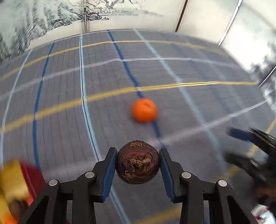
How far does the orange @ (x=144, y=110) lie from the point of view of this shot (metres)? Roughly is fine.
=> 0.19
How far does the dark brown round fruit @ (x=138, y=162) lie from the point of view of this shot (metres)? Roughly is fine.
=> 0.10
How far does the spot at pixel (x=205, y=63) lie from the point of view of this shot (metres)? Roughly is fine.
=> 0.37
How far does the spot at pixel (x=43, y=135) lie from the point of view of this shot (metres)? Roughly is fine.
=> 0.16
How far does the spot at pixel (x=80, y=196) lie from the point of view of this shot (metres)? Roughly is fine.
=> 0.05
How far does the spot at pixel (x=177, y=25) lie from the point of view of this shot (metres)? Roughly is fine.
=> 0.57
